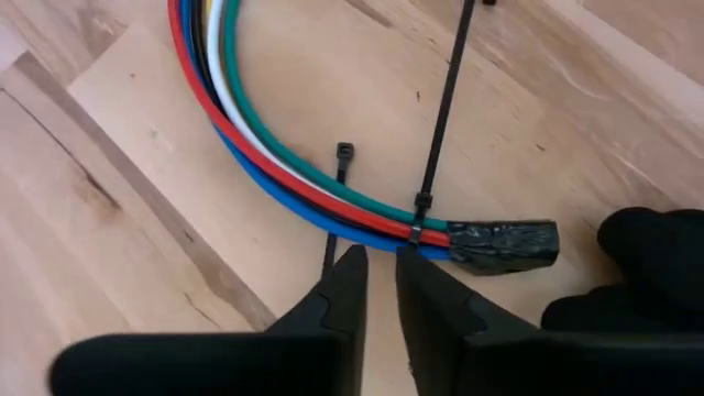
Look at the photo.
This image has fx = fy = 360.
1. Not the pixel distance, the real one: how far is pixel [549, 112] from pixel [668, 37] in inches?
2.3 inches
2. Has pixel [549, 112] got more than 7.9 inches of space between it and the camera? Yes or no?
no
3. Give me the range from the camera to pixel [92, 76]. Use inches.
6.4 inches
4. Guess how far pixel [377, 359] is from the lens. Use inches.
5.2 inches
